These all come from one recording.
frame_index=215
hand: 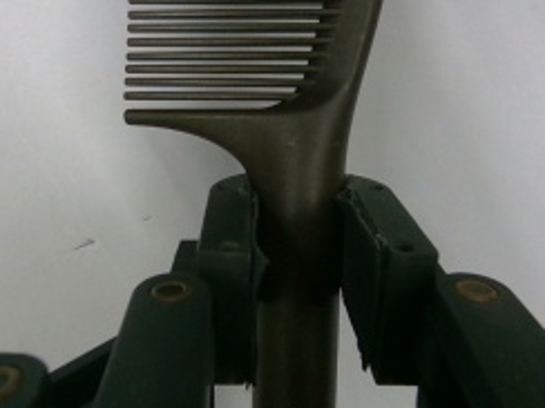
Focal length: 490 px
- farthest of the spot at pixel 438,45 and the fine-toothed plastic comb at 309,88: The spot at pixel 438,45
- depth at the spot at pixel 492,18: 13.9cm
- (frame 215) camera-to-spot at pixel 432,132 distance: 14.2cm
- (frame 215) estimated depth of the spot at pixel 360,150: 14.1cm
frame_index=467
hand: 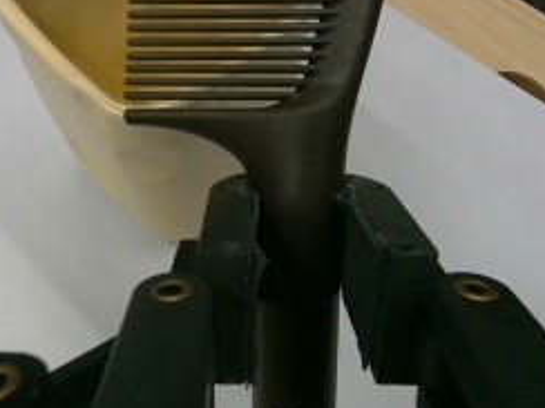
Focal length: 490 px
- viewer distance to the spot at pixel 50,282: 21.5cm
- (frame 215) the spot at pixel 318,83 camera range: 8.9cm
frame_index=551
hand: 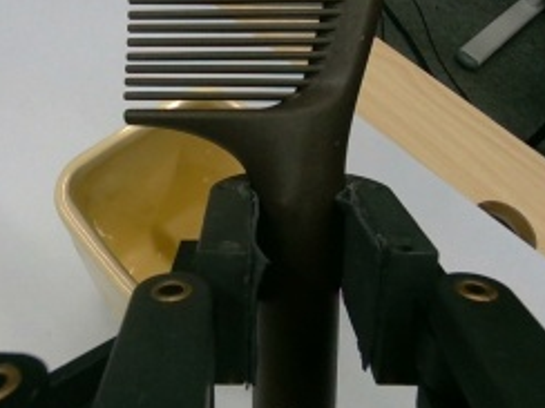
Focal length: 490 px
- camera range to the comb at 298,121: 9.2cm
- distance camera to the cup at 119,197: 21.0cm
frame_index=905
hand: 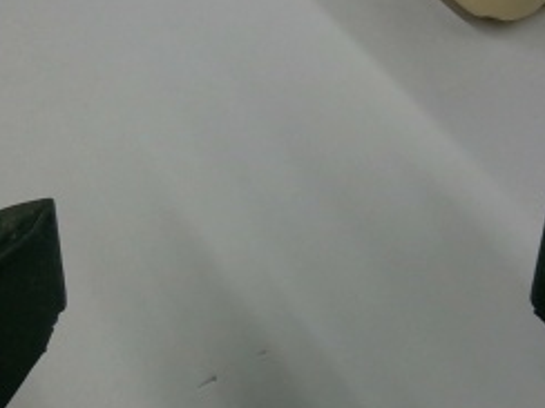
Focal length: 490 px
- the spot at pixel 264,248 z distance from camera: 17.1cm
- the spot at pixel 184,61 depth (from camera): 20.3cm
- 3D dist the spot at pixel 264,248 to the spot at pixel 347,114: 6.5cm
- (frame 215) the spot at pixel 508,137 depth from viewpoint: 14.6cm
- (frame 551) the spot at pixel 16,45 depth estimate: 33.1cm
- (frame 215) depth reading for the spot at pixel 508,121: 14.5cm
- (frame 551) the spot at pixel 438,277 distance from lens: 7.5cm
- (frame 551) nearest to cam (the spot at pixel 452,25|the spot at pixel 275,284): The spot at pixel 275,284
